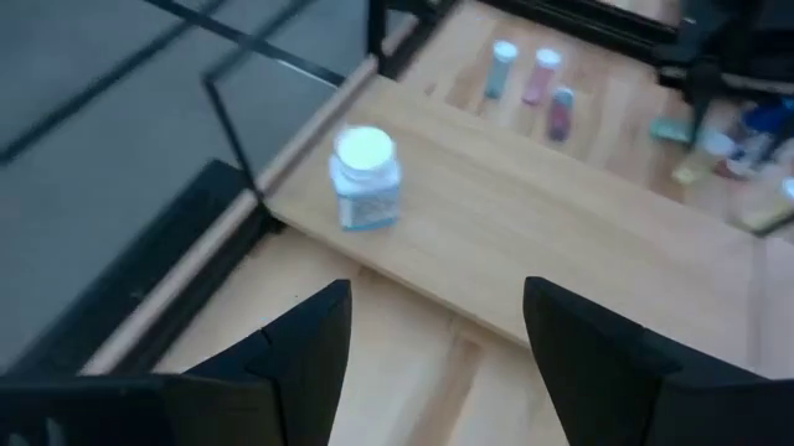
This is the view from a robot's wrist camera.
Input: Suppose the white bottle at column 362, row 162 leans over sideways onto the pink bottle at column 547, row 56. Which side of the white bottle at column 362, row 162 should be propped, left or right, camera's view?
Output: right
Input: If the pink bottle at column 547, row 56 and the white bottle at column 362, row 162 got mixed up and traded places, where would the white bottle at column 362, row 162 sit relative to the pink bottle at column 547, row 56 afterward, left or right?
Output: right
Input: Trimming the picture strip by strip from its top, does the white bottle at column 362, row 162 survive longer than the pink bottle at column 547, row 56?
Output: yes
